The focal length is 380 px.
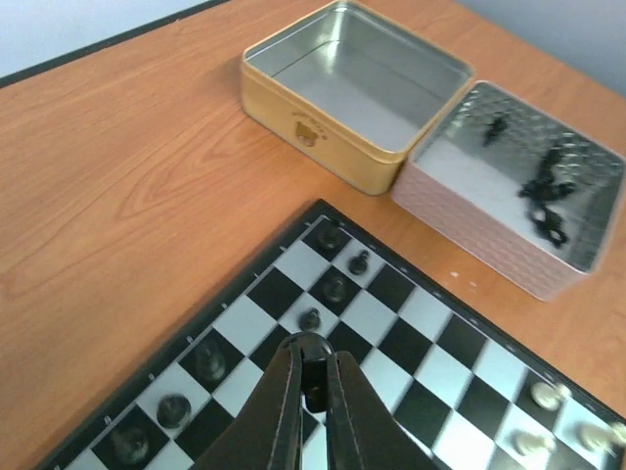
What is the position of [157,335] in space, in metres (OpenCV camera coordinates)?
(-0.106, 0.070, 0.267)

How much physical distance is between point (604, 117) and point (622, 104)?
0.167 feet

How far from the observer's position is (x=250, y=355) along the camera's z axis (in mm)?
253

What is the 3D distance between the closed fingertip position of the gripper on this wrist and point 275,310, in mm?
179

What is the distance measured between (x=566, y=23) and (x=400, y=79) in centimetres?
33.1

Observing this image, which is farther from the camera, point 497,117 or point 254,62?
point 497,117

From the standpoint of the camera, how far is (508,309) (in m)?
0.319

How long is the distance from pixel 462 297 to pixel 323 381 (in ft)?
0.861

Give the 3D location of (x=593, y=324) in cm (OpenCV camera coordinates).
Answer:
(24.3, 7.6, 32.4)

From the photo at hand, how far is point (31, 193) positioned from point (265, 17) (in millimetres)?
355

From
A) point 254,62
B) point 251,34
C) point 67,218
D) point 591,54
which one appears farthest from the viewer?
point 591,54

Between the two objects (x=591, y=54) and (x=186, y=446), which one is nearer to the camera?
(x=186, y=446)

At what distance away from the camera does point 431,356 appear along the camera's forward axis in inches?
10.67

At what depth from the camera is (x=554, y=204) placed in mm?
389

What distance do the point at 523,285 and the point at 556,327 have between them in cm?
4.2

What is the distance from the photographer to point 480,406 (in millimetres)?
257

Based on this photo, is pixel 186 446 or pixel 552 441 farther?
pixel 552 441

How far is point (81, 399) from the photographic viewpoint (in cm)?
23.9

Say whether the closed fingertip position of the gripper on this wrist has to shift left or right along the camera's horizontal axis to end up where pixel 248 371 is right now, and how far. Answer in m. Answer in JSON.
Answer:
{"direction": "left", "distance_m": 0.041}

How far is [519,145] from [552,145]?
32mm

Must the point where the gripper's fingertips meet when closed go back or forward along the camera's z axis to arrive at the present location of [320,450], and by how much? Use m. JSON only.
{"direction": "forward", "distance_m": 0.134}

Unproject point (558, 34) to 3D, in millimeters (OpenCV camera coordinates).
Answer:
(386, -312, 587)

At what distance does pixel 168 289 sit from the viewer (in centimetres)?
28.6

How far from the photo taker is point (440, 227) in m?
0.345

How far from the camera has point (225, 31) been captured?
0.466m

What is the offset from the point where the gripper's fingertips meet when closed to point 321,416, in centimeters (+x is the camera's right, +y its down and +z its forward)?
(0.6, 7.9, 14.5)

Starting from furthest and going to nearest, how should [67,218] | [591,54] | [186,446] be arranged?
[591,54], [67,218], [186,446]
